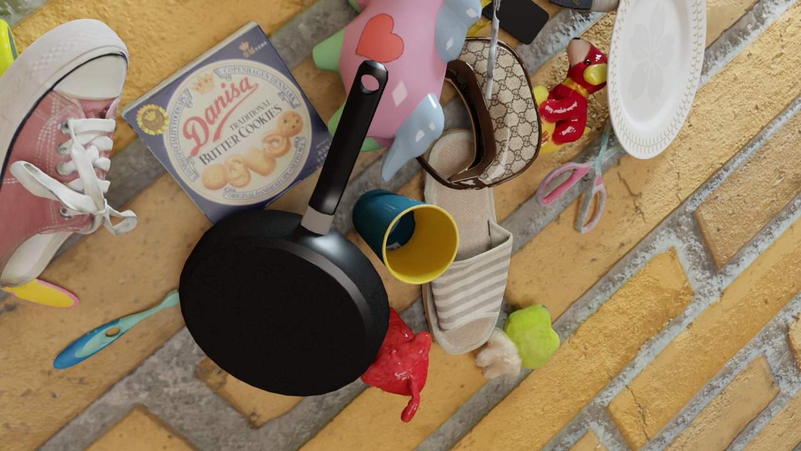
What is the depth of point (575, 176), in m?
0.709
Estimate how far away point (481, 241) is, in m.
0.640
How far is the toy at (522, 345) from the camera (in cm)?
74.2
